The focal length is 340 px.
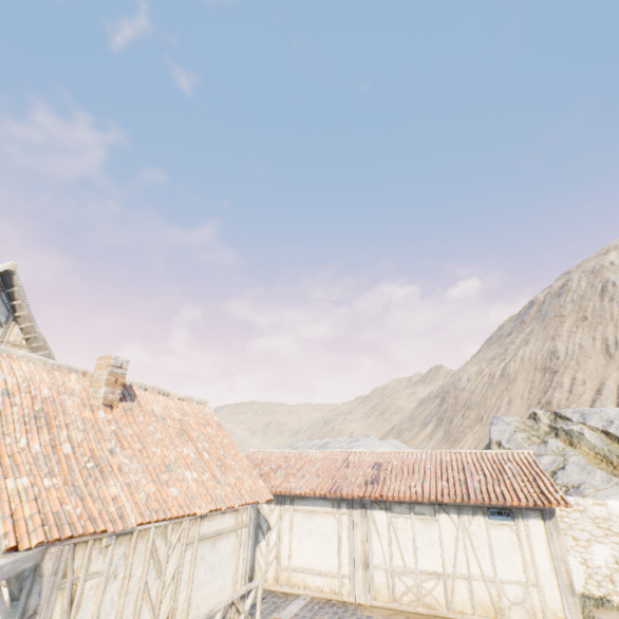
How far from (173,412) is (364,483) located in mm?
6866

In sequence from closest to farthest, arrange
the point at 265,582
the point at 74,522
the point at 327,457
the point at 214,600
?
the point at 74,522 → the point at 214,600 → the point at 265,582 → the point at 327,457

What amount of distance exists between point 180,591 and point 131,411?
407 centimetres

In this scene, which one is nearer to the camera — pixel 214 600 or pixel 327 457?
pixel 214 600

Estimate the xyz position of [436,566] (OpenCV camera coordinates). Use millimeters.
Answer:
(3886, 7842, 10315)

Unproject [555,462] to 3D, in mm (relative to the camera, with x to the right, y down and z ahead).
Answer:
(12047, 7490, 16469)

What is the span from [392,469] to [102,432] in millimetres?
9833

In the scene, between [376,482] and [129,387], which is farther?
[376,482]

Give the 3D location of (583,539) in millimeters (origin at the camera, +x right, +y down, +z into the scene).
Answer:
(9462, 7931, 11601)

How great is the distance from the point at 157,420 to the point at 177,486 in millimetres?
2221

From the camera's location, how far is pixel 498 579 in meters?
9.67

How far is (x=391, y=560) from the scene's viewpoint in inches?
423

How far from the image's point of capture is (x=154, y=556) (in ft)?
21.1

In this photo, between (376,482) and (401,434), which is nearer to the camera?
(376,482)

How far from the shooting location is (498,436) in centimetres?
2113

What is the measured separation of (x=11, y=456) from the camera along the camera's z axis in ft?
17.6

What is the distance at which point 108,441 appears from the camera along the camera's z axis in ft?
23.6

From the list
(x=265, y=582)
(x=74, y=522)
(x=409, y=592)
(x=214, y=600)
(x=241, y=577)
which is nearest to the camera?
(x=74, y=522)

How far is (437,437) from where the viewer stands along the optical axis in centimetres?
5248

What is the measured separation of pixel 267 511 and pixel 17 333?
11184mm

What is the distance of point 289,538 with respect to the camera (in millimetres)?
12113

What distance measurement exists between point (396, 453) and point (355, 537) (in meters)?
3.97

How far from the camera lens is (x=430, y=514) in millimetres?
10874
